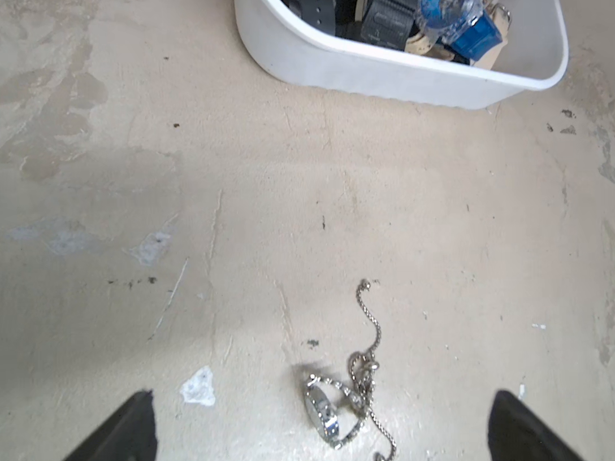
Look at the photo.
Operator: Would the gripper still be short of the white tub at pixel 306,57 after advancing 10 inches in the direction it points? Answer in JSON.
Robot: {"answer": false}
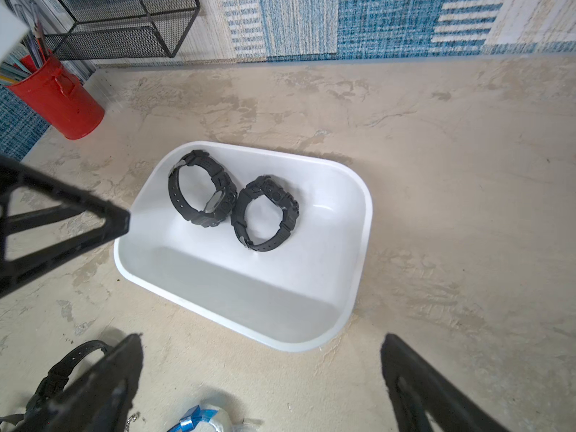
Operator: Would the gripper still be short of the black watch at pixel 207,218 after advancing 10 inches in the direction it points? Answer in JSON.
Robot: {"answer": false}
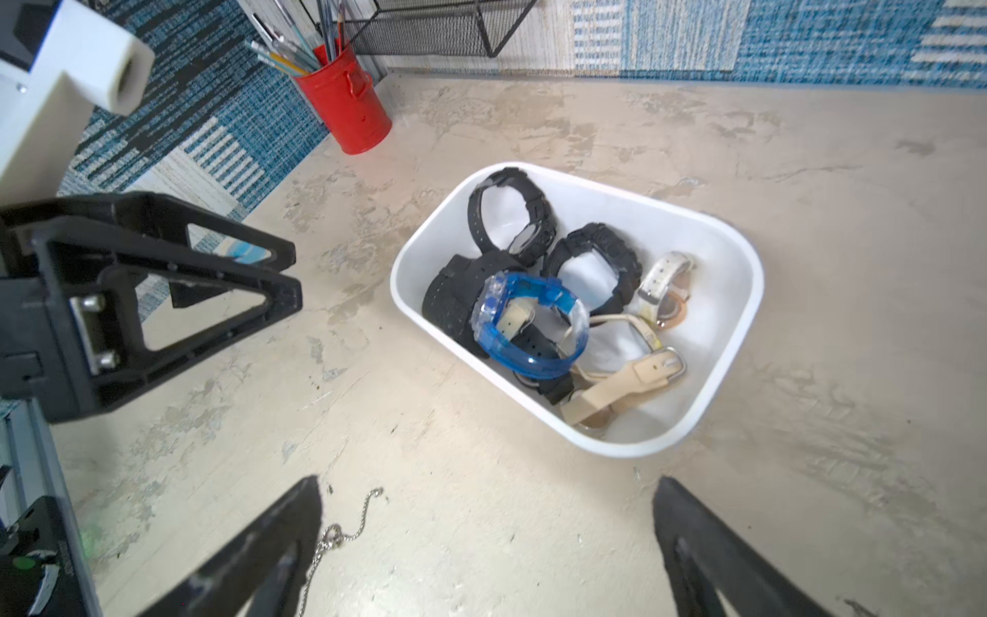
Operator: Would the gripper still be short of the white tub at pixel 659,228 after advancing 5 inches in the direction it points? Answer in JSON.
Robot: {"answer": true}
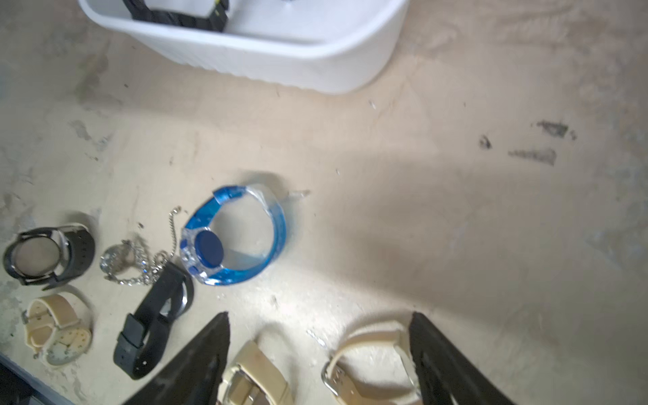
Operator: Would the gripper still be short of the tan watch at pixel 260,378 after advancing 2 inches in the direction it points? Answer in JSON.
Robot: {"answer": false}
